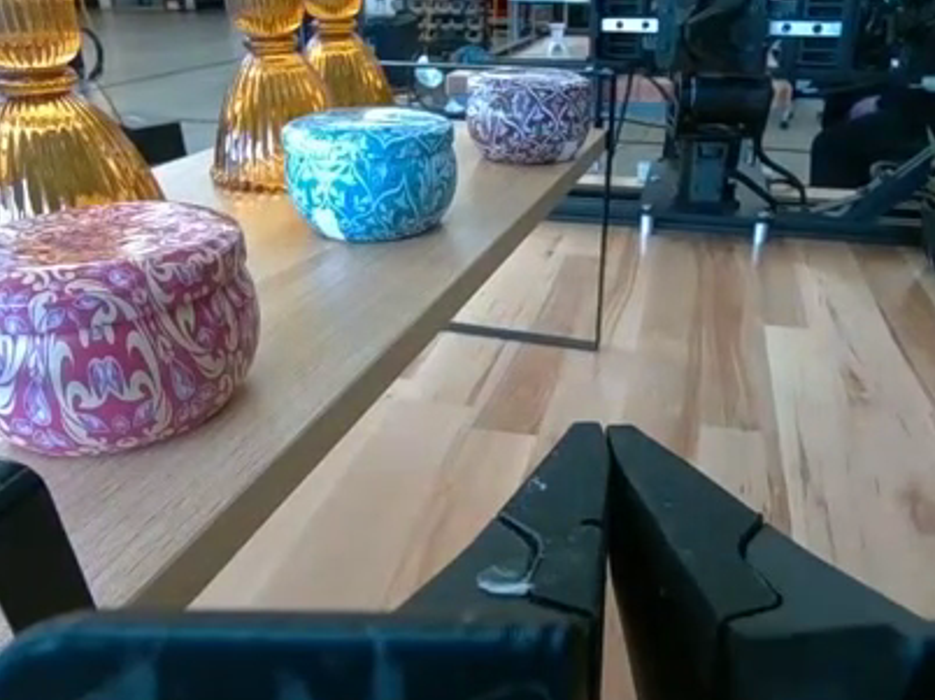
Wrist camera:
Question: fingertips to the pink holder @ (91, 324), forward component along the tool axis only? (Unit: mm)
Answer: 37 mm.

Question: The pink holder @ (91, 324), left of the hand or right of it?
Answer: Left.

